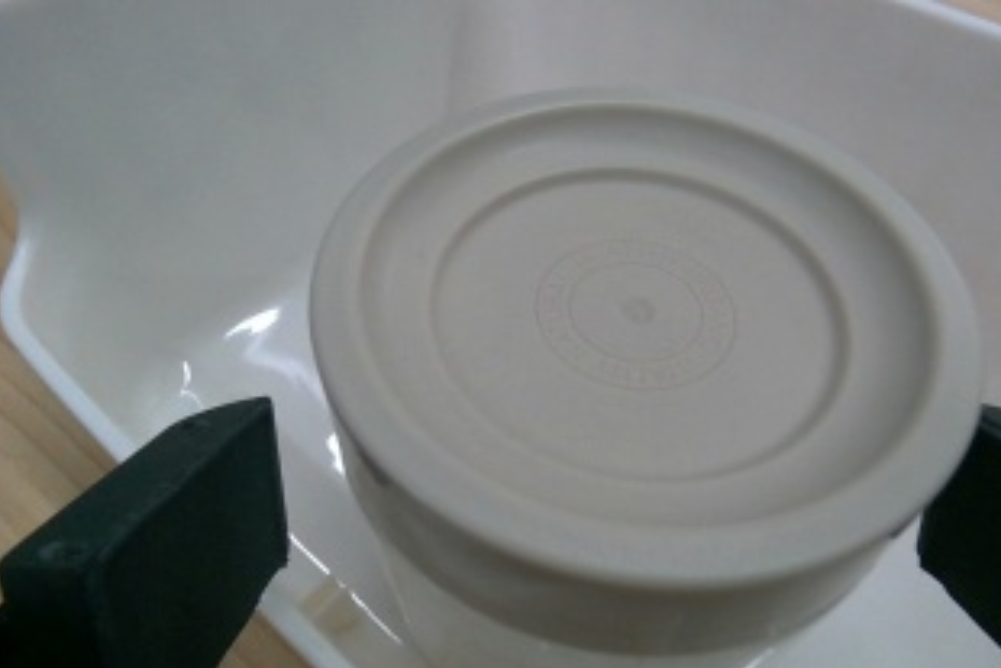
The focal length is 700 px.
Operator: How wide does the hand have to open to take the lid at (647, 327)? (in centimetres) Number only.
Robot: 7.4
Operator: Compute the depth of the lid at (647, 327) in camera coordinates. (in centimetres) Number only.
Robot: 8.4
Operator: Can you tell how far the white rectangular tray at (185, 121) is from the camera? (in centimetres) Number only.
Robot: 15.2
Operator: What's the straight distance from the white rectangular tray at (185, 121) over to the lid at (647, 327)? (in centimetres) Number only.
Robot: 12.4
